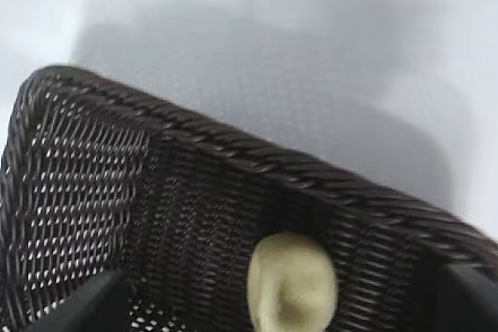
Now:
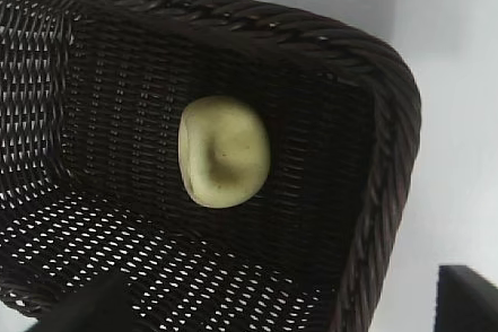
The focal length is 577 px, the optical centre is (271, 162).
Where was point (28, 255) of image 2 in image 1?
out of view
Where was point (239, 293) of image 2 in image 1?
out of view
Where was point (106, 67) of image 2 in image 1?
[178, 183]
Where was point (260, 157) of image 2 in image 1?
[327, 299]
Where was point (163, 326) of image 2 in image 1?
out of view
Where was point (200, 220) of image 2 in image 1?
out of view
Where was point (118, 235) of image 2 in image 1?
out of view
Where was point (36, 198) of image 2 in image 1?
hidden
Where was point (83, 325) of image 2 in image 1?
on the gripper
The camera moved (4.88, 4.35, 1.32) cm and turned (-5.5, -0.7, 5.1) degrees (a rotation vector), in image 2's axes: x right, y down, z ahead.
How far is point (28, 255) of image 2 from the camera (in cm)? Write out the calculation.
In image 1: out of view, so can't triangulate
Estimated depth ≈ 34.1 cm
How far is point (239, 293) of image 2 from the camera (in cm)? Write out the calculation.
In image 1: out of view, so can't triangulate
Estimated depth ≈ 32.7 cm
